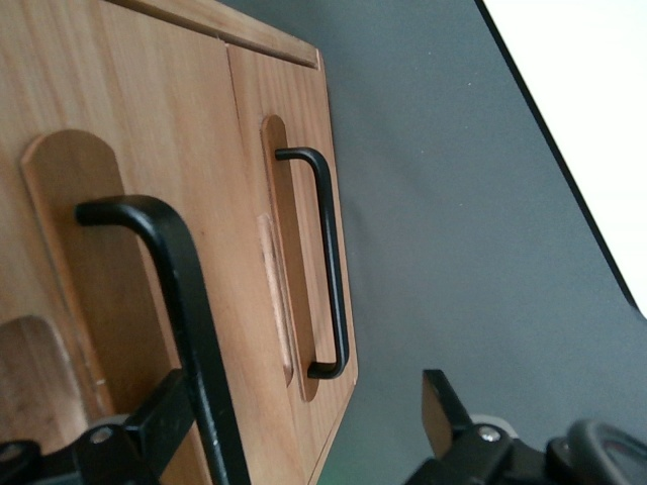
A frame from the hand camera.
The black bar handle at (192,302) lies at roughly 5 inches from the camera.
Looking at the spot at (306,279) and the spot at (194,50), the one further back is the spot at (306,279).
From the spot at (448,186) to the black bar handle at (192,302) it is 11 inches.
